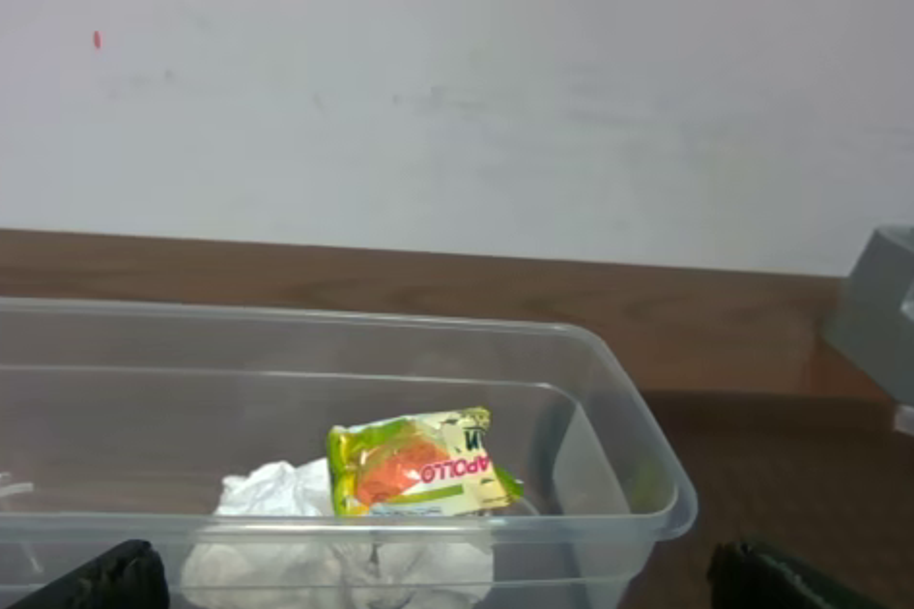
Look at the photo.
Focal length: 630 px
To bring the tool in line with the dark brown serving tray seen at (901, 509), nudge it right.
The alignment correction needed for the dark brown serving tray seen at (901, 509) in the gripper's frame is 0.27 m right and 0.17 m down.
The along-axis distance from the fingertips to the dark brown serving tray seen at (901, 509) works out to 0.22 m.
